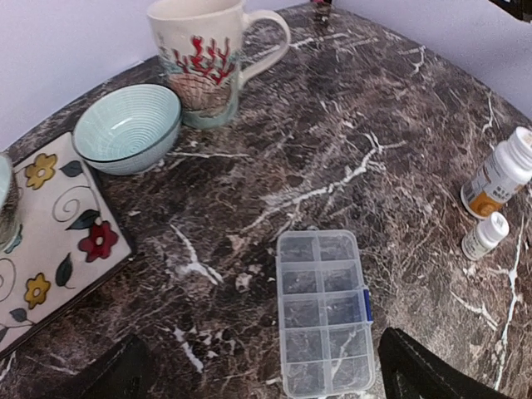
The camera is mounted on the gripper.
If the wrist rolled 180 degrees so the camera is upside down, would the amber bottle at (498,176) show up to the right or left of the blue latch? left
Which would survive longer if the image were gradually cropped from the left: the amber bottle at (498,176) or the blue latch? the amber bottle
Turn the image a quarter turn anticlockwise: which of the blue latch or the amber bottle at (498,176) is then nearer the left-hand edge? the amber bottle
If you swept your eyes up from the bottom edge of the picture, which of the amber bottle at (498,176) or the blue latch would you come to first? the blue latch
